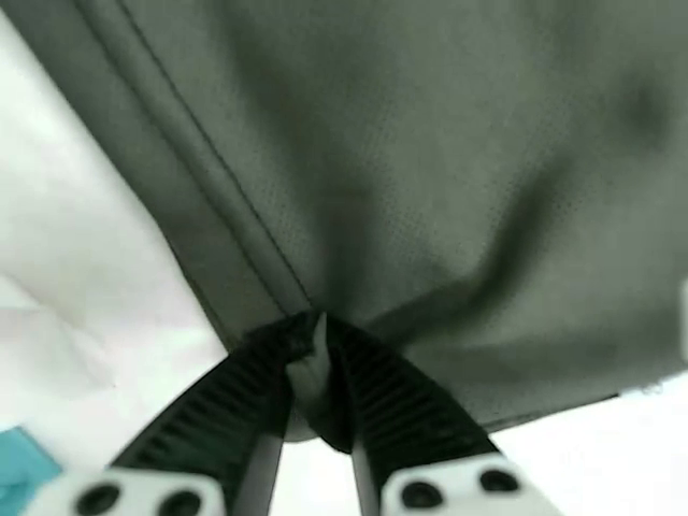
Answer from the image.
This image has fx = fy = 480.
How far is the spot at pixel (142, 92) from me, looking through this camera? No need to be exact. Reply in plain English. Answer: The camera is separated from the spot at pixel (142, 92) by 10 centimetres.
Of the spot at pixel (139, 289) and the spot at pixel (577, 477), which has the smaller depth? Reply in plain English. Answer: Comparing the spot at pixel (139, 289) and the spot at pixel (577, 477), the smaller distance from the camera belongs to the spot at pixel (139, 289).
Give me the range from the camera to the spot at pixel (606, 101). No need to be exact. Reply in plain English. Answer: The picture puts the spot at pixel (606, 101) at a depth of 11 centimetres.
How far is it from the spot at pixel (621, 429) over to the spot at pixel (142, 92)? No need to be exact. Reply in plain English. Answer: The Euclidean distance from the spot at pixel (621, 429) to the spot at pixel (142, 92) measures 16 centimetres.
